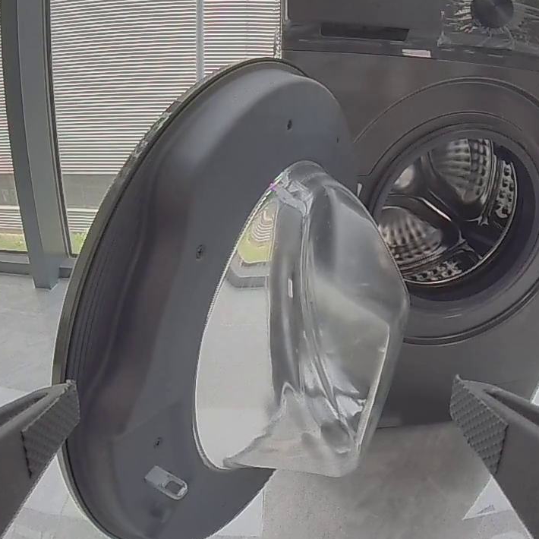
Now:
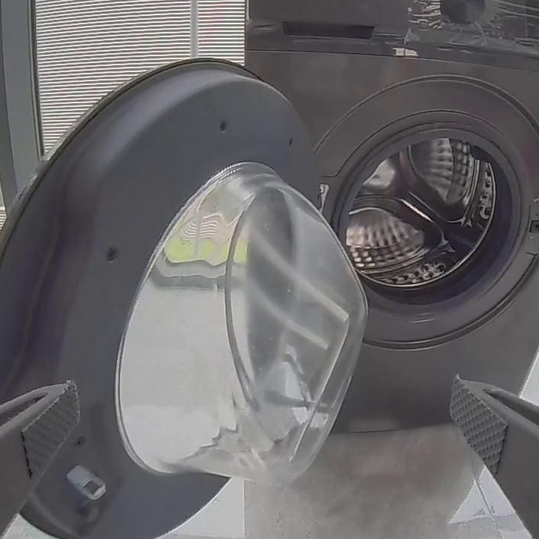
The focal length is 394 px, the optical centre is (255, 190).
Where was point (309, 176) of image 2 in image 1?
[351, 175]
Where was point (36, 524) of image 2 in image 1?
[104, 527]
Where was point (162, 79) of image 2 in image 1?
[233, 78]
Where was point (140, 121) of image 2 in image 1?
[224, 119]
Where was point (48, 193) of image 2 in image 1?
[138, 191]
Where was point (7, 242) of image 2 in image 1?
[100, 239]
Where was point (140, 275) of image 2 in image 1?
[219, 274]
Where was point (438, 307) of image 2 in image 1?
[465, 303]
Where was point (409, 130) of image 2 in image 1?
[440, 130]
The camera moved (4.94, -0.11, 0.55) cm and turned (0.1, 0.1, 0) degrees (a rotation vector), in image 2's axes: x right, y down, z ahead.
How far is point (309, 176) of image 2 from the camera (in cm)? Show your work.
Same point in image 1: (351, 175)
Lens distortion: small
Without the rotation = (351, 175) rotated by (-0.1, -0.1, 0) degrees = (350, 176)
Shift in x = 350 − 309 = 41 px
Pixels from centre = 350 − 255 = 95 px
Depth = (focal length × move right − pixels from centre × move ahead) ÷ shift = (394 × 4.94 − 95 × 0.55) ÷ 41 = (1946.36 − 52.25) ÷ 41 = 1894.11 ÷ 41 = 46.2 cm
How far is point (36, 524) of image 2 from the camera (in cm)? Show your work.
Same point in image 1: (104, 527)
Lens distortion: too large to triangulate
Depth ≈ 18.9 cm
